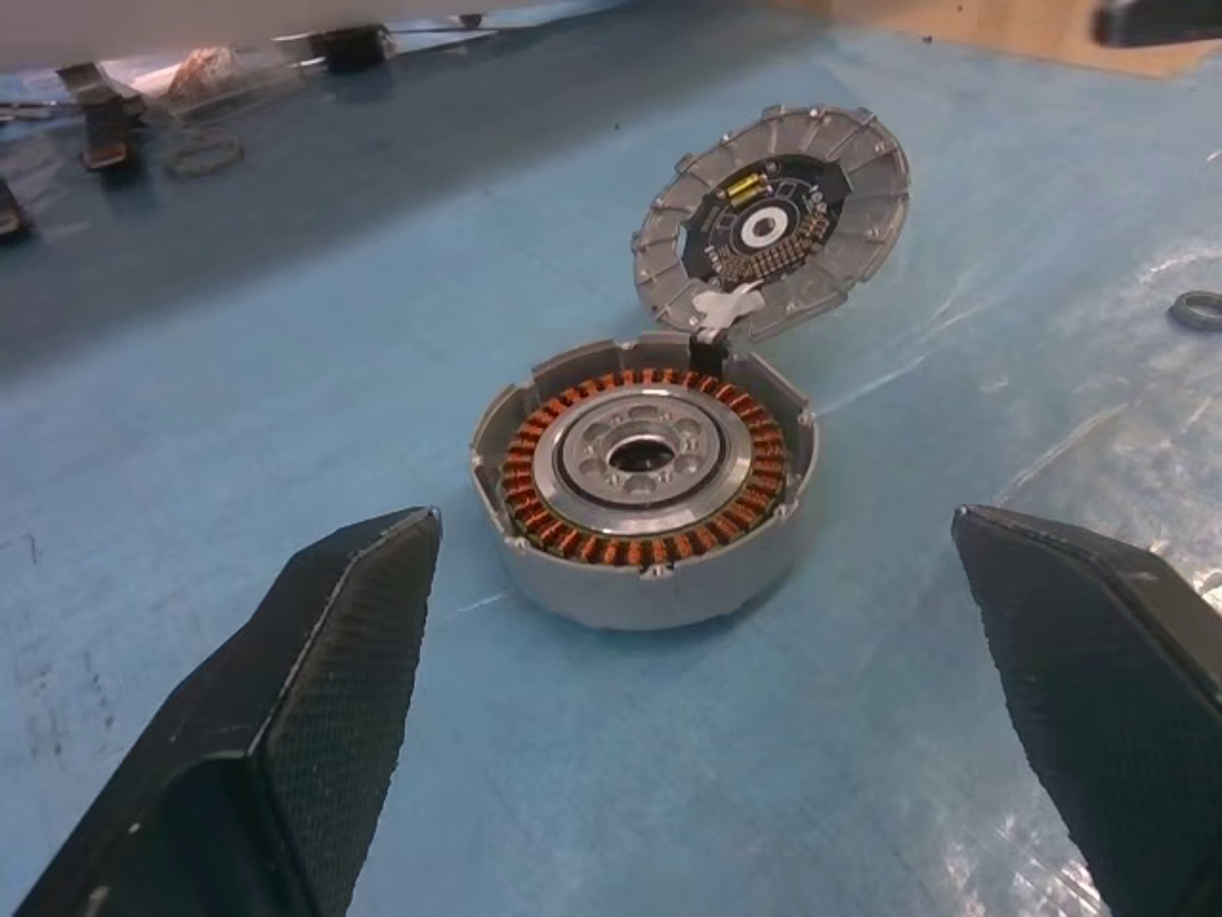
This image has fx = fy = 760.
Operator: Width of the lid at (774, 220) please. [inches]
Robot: 3.6 in
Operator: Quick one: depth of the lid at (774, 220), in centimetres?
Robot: 24.9 cm
